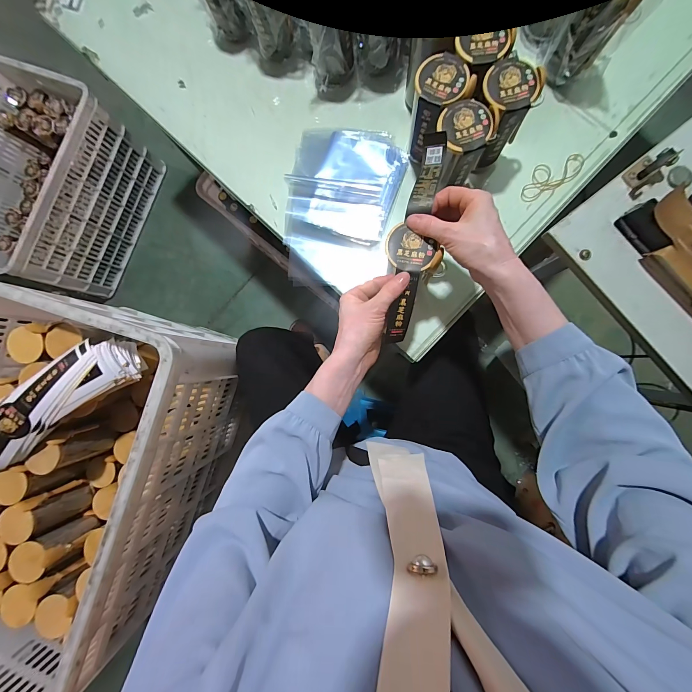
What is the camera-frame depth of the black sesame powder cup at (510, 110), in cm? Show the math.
Opposite edges: (540, 66), (477, 169)
Real size across the line of sight ≈ 17.2 cm
Size in pixels = sqrt((540 - 477)^2 + (169 - 66)^2) = 121 px
Focal length ≈ 310 px
Depth = focal length * real size / size in pixels = 310 * 17.2 / 121 = 44.1 cm
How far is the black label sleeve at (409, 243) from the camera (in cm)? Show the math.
Opposite edges: (424, 137), (406, 331)
Real size across the line of sight ≈ 25.3 cm
Size in pixels = sqrt((424 - 406)^2 + (331 - 137)^2) = 195 px
Depth = focal length * real size / size in pixels = 310 * 25.3 / 195 = 40.2 cm
